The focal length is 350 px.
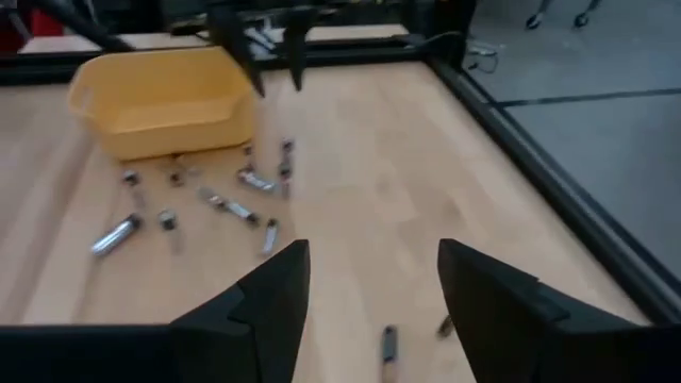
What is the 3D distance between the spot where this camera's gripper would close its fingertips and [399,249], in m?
0.262

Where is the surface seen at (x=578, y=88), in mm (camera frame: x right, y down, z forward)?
(1745, -774, 2528)

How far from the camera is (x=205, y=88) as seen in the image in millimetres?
502

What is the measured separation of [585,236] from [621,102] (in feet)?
8.985

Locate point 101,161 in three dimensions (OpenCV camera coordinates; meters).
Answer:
(-0.300, -0.040, 0.426)

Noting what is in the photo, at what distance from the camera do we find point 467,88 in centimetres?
58.0

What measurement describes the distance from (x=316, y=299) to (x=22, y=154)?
0.416 metres

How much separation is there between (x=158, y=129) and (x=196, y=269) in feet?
0.574

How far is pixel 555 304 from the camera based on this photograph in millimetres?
65

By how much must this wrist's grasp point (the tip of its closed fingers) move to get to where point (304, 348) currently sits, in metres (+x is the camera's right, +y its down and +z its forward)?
(-0.042, 0.110, 0.176)

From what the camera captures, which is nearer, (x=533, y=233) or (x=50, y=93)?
(x=533, y=233)

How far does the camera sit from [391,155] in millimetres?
472

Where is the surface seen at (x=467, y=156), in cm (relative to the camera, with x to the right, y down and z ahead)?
(17.5, -5.1, 48.3)

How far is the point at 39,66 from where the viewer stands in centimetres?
54.2

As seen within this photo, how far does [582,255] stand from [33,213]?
1.947ft

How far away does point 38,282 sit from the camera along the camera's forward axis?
31.0 centimetres

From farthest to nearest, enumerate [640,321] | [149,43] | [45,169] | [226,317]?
[149,43] → [45,169] → [640,321] → [226,317]

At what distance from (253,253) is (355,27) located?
0.603 meters

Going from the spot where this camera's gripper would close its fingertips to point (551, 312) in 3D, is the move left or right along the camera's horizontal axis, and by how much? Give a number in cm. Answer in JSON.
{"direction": "right", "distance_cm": 2.7}

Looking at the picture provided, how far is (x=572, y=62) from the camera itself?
9.374ft

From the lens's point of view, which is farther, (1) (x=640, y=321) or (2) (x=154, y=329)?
(1) (x=640, y=321)

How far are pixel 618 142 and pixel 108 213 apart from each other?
257.7 centimetres

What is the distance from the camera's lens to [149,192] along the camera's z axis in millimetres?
396

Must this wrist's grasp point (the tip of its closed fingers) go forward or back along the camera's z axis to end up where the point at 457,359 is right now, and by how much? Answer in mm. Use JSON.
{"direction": "forward", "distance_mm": 177}

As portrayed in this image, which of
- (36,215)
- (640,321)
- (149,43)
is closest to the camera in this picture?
(640,321)

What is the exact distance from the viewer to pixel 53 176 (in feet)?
1.324
